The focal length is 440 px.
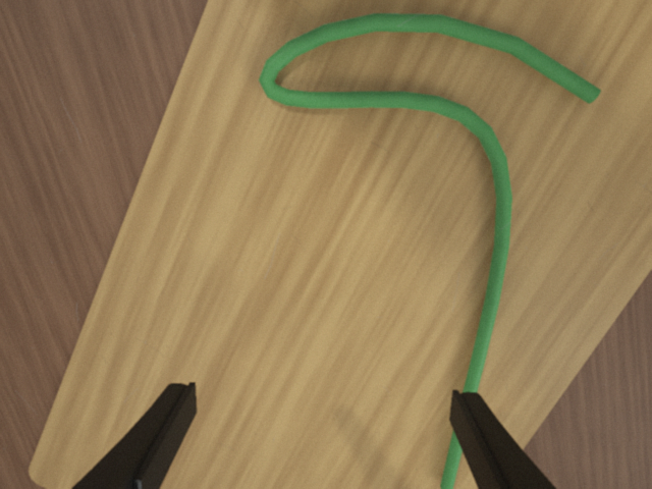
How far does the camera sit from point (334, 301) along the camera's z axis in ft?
0.698

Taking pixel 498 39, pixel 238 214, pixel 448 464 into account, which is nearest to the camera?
pixel 498 39

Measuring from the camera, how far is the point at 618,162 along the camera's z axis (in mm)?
194

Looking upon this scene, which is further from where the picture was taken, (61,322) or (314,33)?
(61,322)

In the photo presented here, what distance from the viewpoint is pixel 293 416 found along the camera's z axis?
0.229 m

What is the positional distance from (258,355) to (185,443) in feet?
0.219

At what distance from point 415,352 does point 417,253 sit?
0.169 ft

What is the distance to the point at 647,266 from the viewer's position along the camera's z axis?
0.671 ft

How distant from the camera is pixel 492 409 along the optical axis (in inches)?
8.84

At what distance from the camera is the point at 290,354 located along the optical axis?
220 mm

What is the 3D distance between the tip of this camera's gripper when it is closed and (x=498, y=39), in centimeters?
15.5

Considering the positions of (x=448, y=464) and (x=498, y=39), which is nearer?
(x=498, y=39)

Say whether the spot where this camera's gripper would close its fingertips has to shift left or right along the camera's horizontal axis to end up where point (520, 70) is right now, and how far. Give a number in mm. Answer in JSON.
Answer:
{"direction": "right", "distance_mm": 83}

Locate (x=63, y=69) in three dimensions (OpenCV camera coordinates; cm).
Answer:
(-11.5, -7.6, 19.1)

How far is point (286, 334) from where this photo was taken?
21.8 centimetres

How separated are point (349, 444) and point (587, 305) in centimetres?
13.8

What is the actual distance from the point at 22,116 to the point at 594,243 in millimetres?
267

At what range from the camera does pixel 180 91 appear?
0.191 meters

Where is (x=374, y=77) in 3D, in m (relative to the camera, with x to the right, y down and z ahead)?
(0.021, -0.072, 0.188)

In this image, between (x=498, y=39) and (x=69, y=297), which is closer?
(x=498, y=39)

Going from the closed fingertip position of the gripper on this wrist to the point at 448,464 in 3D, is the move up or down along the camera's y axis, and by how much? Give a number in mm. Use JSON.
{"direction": "down", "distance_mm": 72}

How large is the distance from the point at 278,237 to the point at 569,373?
16.0 cm

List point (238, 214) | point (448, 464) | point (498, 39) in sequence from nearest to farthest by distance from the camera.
point (498, 39) < point (238, 214) < point (448, 464)

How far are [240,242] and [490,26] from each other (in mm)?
143

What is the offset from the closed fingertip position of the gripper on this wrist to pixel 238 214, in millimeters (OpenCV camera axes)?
(-40, -56, 87)

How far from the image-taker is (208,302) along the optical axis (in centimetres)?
21.4

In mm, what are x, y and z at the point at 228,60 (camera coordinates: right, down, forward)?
(-42, -79, 188)
